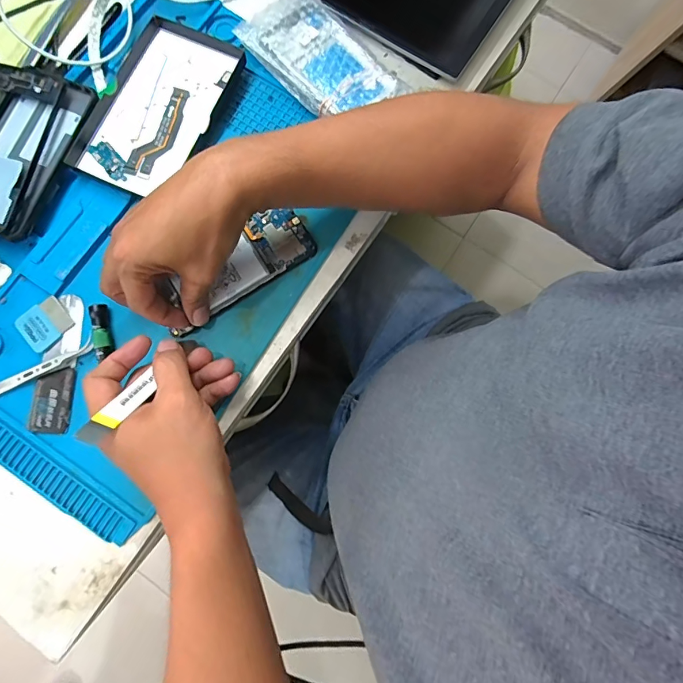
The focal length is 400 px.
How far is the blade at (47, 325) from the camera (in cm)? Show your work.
Edge pixels: (24, 340), (65, 306)
Actual size: about 4.8 cm
Apparent size = sqrt((65 - 24)^2 + (340 - 306)^2) = 53 px
Distance from the camera = focal length * actual size / apparent size = 400 * 4.8 / 53 = 36.2 cm
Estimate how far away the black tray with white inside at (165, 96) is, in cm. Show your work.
Edge pixels: (202, 33), (112, 185)
Actual size: about 17.2 cm
Apparent size = sqrt((202 - 112)^2 + (185 - 33)^2) = 177 px
Distance from the camera = focal length * actual size / apparent size = 400 * 17.2 / 177 = 38.9 cm
